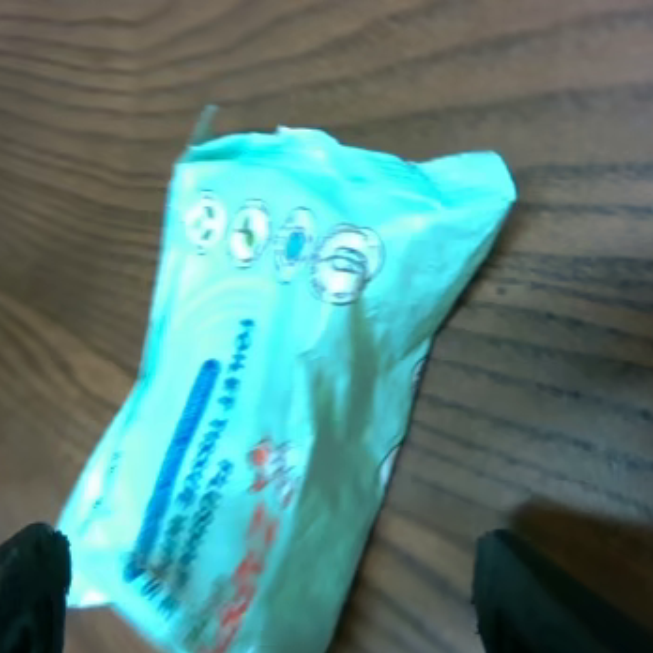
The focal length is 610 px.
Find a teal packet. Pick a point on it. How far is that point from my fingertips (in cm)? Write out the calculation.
Where the fingertips would meet: at (284, 558), depth ≈ 9.5 cm
Teal packet: at (325, 237), depth ≈ 11.1 cm
Ahead = object depth - fingertip depth = 11.1 - 9.5 = 1.6 cm
Right of the fingertips ≈ 0.7 cm
Down from the fingertips ≈ -5.3 cm
Straight-line distance = √(ahead² + right² + down²) = √(1.6² + 0.7² + (-5.3)²) = 5.6 cm
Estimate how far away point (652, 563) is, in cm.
9.9
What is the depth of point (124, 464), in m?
0.136
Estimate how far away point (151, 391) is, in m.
0.136
